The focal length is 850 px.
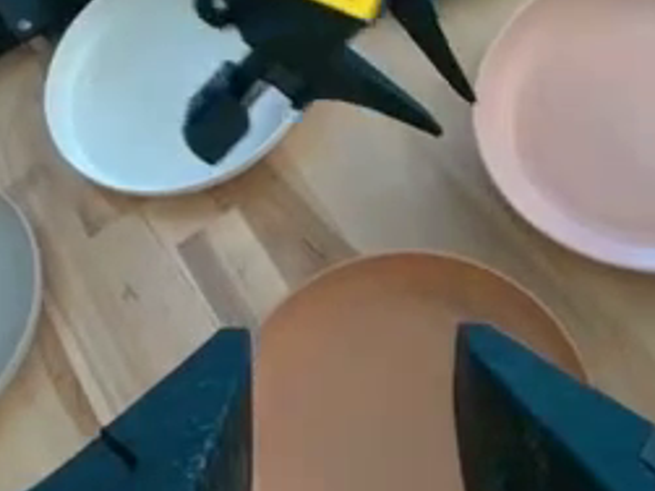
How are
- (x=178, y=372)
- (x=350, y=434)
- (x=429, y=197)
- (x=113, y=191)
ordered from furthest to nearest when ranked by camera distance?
(x=113, y=191) > (x=429, y=197) > (x=350, y=434) > (x=178, y=372)

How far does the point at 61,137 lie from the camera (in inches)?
21.34

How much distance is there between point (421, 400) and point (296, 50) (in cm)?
19.4

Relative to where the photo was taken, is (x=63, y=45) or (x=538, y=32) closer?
(x=538, y=32)

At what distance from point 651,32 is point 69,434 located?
0.414m

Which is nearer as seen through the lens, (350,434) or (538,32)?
(350,434)

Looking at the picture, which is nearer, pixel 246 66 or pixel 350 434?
pixel 246 66

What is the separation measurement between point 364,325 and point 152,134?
19.5 centimetres

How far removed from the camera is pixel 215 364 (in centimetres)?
9.1

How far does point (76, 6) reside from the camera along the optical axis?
599 millimetres

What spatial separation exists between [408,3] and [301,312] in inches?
7.25

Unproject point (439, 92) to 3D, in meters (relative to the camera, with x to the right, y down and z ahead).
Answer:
(0.068, -0.094, 0.521)

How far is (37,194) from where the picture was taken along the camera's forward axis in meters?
0.553

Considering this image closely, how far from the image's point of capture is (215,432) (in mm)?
74

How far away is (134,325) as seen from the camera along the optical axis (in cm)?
50.0

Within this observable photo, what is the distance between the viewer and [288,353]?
0.473m

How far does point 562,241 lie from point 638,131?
87 mm

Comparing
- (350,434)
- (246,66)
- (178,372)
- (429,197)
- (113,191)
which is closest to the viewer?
(178,372)

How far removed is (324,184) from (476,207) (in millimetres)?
91

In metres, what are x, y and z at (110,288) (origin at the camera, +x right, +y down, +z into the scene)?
(-0.133, 0.026, 0.513)

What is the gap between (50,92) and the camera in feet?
1.826

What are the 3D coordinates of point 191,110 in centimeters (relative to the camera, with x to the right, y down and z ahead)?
(-6.4, -6.3, 39.2)

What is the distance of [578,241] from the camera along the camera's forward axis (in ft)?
1.492
